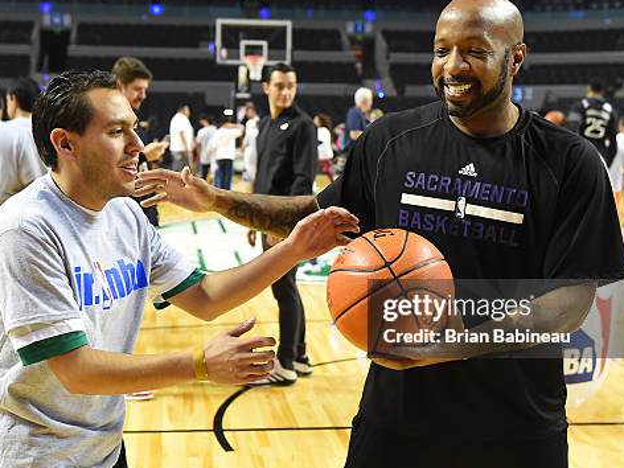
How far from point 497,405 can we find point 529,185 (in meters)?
0.58

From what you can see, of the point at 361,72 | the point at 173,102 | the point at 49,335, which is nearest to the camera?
the point at 49,335

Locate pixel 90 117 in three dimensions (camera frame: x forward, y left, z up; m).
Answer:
(1.96, 0.55, 0.29)

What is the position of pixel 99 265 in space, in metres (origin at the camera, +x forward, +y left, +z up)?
(2.02, 0.54, -0.08)

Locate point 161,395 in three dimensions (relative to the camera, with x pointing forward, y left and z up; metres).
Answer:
(5.04, 0.95, -1.03)

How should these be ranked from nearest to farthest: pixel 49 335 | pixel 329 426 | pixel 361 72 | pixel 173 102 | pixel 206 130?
pixel 49 335
pixel 329 426
pixel 206 130
pixel 173 102
pixel 361 72

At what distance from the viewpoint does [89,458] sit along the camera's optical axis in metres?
2.04

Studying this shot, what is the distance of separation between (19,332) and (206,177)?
659 inches

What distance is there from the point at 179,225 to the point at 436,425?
10.3 m

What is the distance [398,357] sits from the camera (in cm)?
194

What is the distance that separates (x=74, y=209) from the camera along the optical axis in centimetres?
201

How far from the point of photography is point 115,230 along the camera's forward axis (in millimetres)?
2137

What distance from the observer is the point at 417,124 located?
2286mm

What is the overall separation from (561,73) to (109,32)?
15.9m

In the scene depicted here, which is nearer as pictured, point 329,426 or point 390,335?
point 390,335

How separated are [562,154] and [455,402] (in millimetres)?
713

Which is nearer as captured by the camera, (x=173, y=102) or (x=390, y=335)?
(x=390, y=335)

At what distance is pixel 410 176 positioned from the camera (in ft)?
7.28

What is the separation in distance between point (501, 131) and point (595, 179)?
28cm

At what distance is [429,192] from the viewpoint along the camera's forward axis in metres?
2.19

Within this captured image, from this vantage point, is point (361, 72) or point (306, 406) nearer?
point (306, 406)

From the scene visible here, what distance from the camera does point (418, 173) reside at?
2.21 meters

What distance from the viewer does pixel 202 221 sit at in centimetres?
1271
